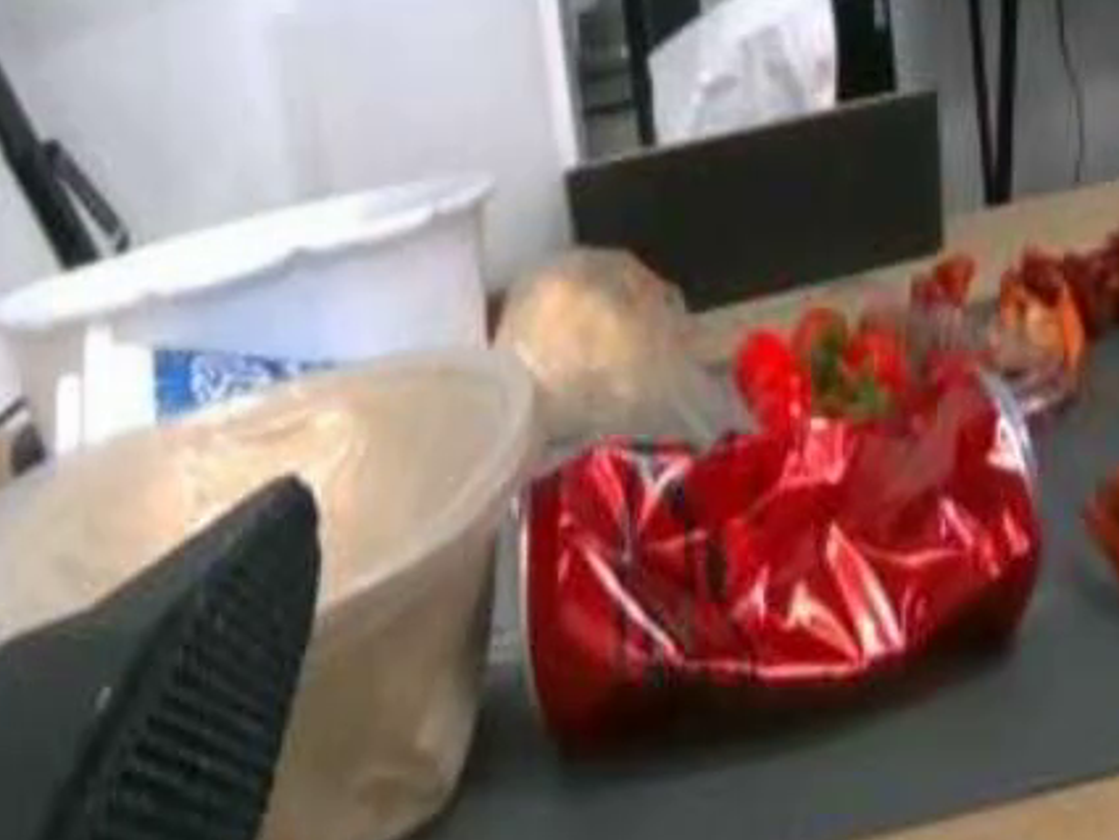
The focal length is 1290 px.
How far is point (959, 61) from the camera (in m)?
2.823
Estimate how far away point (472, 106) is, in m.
0.812
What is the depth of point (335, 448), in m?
0.408
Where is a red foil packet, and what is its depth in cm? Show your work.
Pixel: (749, 577)
Endpoints: (527, 609), (1035, 518)
Span in the image = √((1035 - 527)² + (609 - 518)²) = 516 px
True span ≈ 12.5 cm
Distance = focal length × true span / span in the image = 1290 × 12.5 / 516 = 31.2 cm
